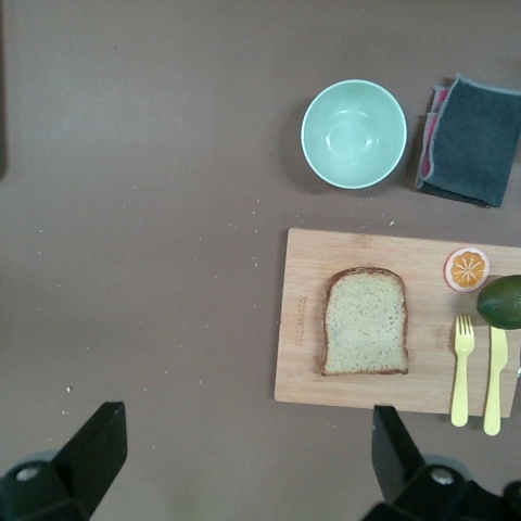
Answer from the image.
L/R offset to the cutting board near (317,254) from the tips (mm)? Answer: Right: 62 millimetres.
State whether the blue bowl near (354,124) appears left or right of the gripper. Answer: Right.
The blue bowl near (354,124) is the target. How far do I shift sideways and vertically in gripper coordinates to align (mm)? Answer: Right: 105 millimetres; up: 187 millimetres.
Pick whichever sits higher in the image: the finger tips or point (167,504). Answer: The finger tips.
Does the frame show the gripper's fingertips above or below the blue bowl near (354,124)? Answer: Below.
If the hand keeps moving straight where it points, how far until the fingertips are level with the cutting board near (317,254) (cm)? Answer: ~38.3 centimetres.
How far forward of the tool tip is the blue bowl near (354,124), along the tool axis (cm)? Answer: ~37.2 centimetres.
